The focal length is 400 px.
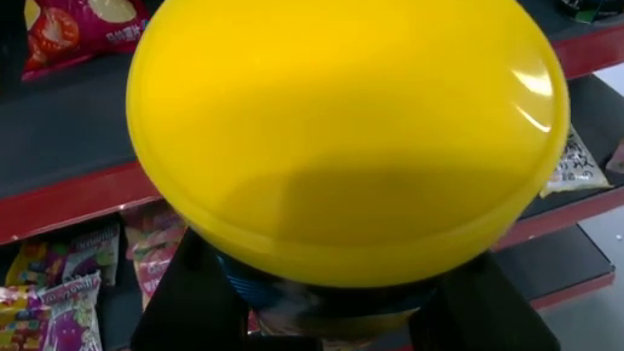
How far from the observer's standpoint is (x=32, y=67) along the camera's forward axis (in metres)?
0.414

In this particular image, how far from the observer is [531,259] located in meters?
1.085

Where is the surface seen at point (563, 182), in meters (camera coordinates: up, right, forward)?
(-0.013, 0.473, 0.751)

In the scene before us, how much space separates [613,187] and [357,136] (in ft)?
2.969

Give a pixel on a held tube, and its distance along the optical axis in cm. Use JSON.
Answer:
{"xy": [344, 113], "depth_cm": 5.7}

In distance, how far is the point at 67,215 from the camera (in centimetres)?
32.8

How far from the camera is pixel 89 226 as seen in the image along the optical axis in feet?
2.503

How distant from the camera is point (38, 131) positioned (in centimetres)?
36.1

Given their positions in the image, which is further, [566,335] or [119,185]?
[566,335]

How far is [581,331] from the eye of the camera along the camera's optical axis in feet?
3.525

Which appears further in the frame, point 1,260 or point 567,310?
point 567,310

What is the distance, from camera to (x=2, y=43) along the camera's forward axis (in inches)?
18.35

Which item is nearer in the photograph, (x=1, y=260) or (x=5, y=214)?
(x=5, y=214)

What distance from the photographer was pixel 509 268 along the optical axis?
1065 millimetres

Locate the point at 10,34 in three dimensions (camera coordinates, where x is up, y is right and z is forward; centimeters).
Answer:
(18.2, -38.8, 47.3)

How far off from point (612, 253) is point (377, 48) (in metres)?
1.452

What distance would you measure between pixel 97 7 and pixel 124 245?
0.488m

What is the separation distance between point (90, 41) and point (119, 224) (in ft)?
1.484
